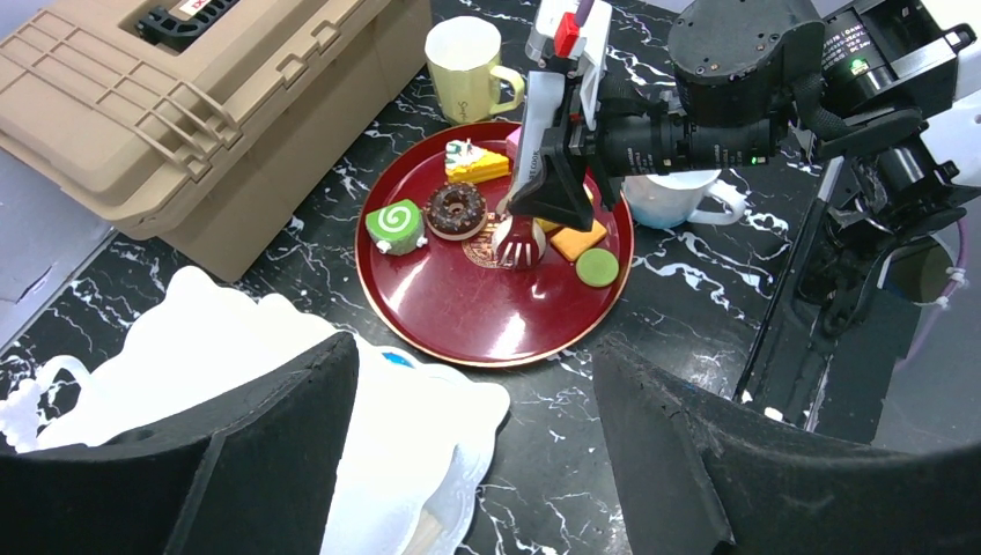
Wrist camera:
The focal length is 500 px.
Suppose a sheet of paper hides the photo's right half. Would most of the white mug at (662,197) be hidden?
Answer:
Yes.
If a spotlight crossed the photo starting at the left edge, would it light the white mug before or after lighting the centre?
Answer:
After.
